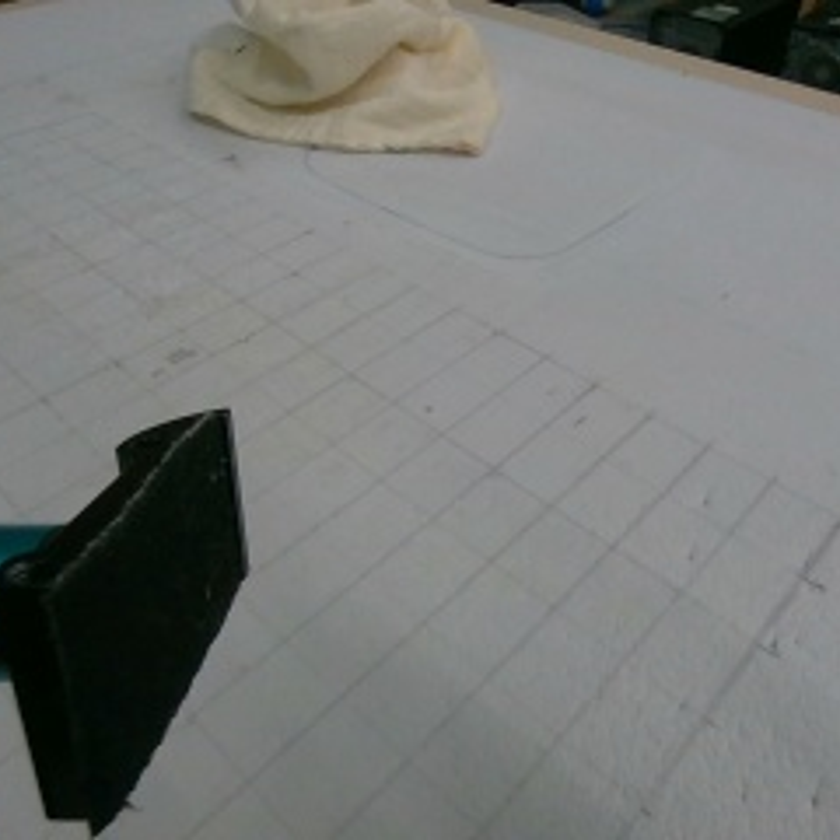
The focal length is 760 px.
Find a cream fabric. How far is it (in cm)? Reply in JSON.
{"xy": [337, 75], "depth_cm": 35.4}
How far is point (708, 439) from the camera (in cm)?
21.7
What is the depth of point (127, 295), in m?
0.265
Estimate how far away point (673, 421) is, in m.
0.221
